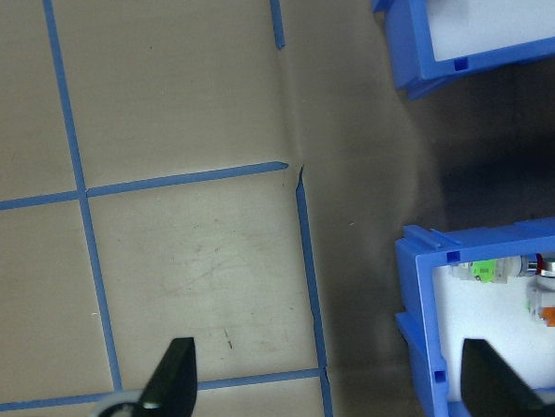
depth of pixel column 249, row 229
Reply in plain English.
Roughly 480 mm from the viewpoint.

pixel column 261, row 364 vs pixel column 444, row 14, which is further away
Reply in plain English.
That's pixel column 261, row 364.

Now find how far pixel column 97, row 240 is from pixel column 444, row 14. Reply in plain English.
My estimate is 440 mm.

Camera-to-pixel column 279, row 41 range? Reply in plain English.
456 mm, roughly.

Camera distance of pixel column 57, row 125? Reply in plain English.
480 mm, roughly.

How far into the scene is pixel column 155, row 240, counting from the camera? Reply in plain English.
It's roughly 488 mm from the lens.

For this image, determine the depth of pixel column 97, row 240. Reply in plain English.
Roughly 492 mm.

